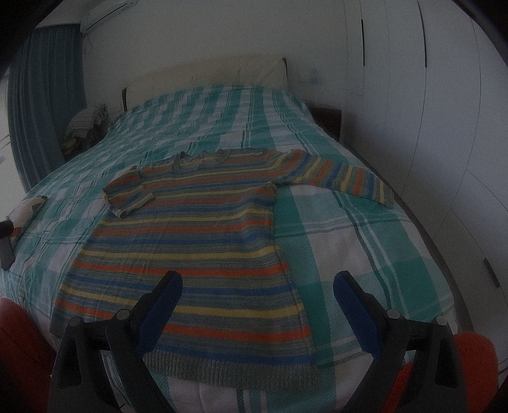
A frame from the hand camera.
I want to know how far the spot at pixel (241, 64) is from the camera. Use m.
~1.321 m
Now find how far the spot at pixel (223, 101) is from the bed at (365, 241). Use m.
~1.426 m
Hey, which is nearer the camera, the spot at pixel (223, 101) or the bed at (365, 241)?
The bed at (365, 241)
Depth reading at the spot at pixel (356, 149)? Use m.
~1.605 m
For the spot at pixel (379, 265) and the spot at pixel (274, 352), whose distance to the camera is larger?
The spot at pixel (379, 265)
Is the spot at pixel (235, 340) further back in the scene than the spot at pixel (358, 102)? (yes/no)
No
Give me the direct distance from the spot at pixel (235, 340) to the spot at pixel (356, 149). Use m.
~1.895 m
